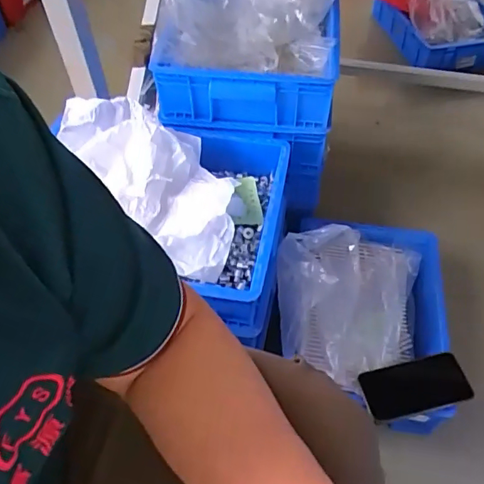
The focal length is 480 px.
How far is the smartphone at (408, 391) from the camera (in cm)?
72.4
